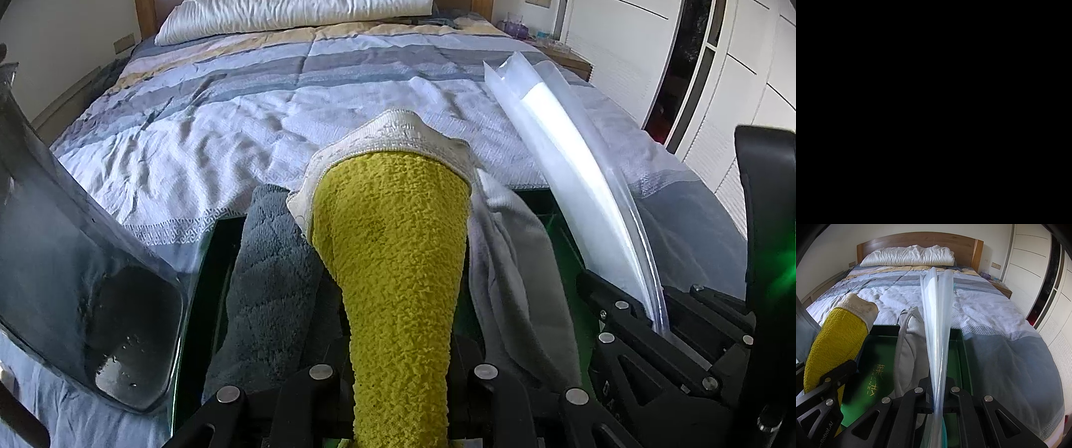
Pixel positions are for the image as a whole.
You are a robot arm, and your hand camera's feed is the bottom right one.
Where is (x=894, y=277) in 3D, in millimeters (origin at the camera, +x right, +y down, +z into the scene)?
(-272, -423, 577)

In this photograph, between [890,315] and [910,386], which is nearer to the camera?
[910,386]

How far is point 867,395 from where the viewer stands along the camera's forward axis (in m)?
0.133

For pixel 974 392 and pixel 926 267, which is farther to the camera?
pixel 926 267

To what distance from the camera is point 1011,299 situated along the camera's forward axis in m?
1.141

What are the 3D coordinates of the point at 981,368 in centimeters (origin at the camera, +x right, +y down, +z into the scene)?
(8.1, 4.8, 17.3)

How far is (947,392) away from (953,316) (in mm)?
236

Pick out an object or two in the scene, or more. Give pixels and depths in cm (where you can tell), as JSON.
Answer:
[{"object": "striped blue quilt", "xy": [892, 289], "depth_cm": 41.0}, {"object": "light grey cloth", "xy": [906, 345], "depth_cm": 16.4}, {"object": "wooden headboard", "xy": [916, 240]}, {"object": "white pillow", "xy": [908, 255], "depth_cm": 74.7}, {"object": "nightstand", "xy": [1001, 287], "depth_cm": 106.5}, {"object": "green box", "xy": [878, 359], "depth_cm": 18.1}]

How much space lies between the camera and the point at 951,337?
22.3 cm

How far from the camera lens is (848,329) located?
0.077m

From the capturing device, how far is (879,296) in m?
0.350

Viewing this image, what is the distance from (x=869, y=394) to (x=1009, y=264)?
194.7cm

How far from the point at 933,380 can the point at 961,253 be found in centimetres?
152.7

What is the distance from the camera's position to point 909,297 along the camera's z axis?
0.339 metres

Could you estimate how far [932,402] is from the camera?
2.73 inches

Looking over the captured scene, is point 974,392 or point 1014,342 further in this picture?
point 1014,342

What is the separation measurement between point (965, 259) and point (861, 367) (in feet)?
5.047

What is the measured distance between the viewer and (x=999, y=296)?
454 mm
